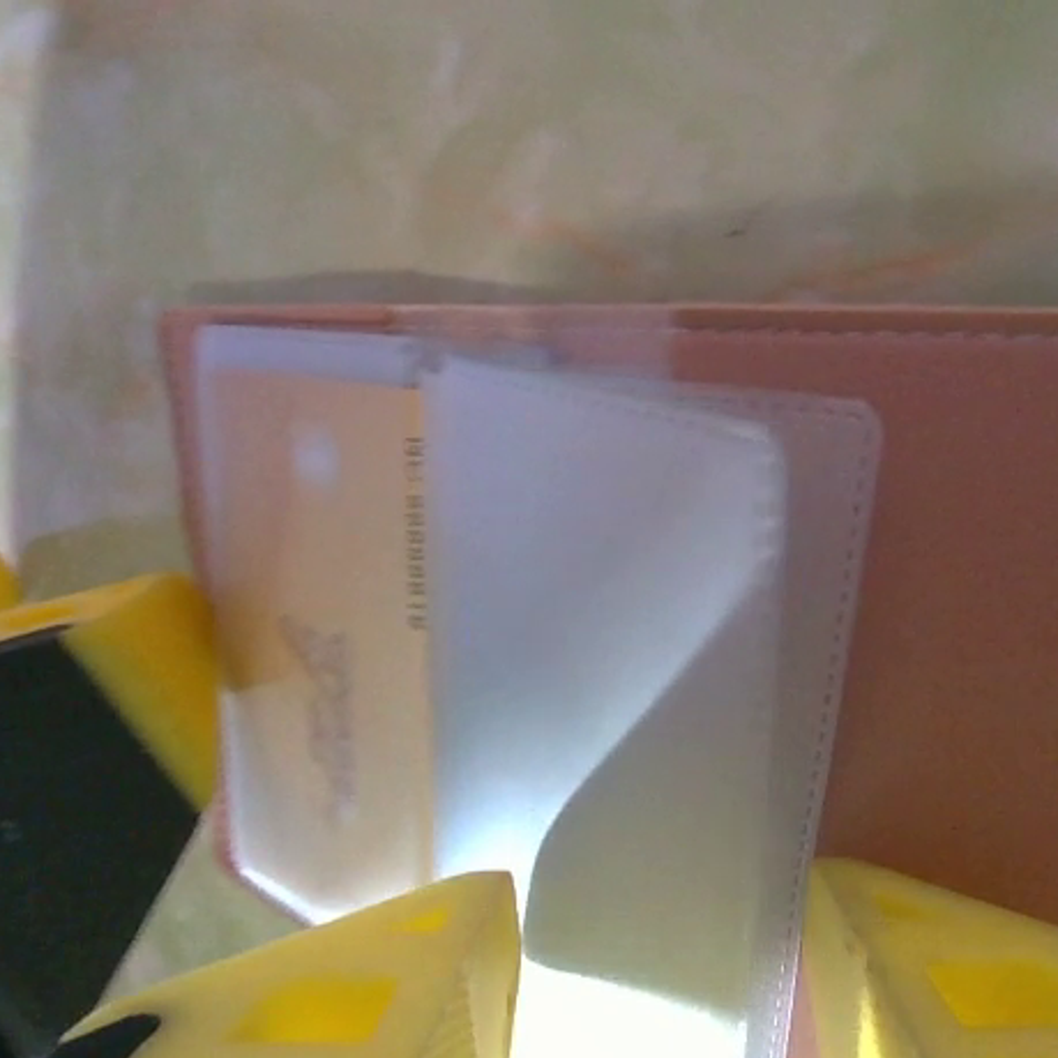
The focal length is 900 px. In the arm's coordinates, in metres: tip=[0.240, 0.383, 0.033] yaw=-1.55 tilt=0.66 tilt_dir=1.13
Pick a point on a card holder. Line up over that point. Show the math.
Card holder: pixel (1052, 600)
Going straight down, the gripper lands at: (703, 870)
Error right in the image ≈ 0.034 m
Error up in the image ≈ 0.033 m
Image right, in the arm's axes = (cos(yaw), sin(yaw)) = (cos(-1.55), sin(-1.55)) = (0.021, -1.000)
Image up, in the arm's axes = (-sin(yaw), cos(yaw)) = (1.000, 0.021)
Move = error right · image right + error up · image up = 0.034 · (0.021, -1.000) + 0.033 · (1.000, 0.021) = (0.034, -0.033) m
Target = tip + move = (0.240, 0.383) + (0.034, -0.033) = (0.274, 0.350) m
Distance to move = √(0.034² + (-0.033)²) = 0.047 m
Already lined up (within 0.02 m)? 0.047 ≥ 0.02, so no
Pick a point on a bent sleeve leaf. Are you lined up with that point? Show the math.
Bent sleeve leaf: pixel (637, 694)
Going straight down, the gripper lands at: (703, 870)
Error right in the image ≈ -0.008 m
Error up in the image ≈ 0.019 m
Image right, in the arm's axes = (cos(yaw), sin(yaw)) = (cos(-1.55), sin(-1.55)) = (0.021, -1.000)
Image up, in the arm's axes = (-sin(yaw), cos(yaw)) = (1.000, 0.021)
Move = error right · image right + error up · image up = -0.008 · (0.021, -1.000) + 0.019 · (1.000, 0.021) = (0.019, 0.008) m
Target = tip + move = (0.240, 0.383) + (0.019, 0.008) = (0.259, 0.391) m
Distance to move = √(0.019² + 0.008²) = 0.021 m
Lined up (within 0.02 m)? 0.021 ≥ 0.02, so no
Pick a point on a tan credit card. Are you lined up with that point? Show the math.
Tan credit card: pixel (316, 625)
Going straight down, the gripper lands at: (703, 870)
Error right in the image ≈ -0.069 m
Error up in the image ≈ 0.020 m
Image right, in the arm's axes = (cos(yaw), sin(yaw)) = (cos(-1.55), sin(-1.55)) = (0.021, -1.000)
Image up, in the arm's axes = (-sin(yaw), cos(yaw)) = (1.000, 0.021)
Move = error right · image right + error up · image up = -0.069 · (0.021, -1.000) + 0.020 · (1.000, 0.021) = (0.019, 0.069) m
Target = tip + move = (0.240, 0.383) + (0.019, 0.069) = (0.259, 0.452) m
Distance to move = √(0.019² + 0.069²) = 0.072 m
Lined up (within 0.02 m)? 0.072 ≥ 0.02, so no
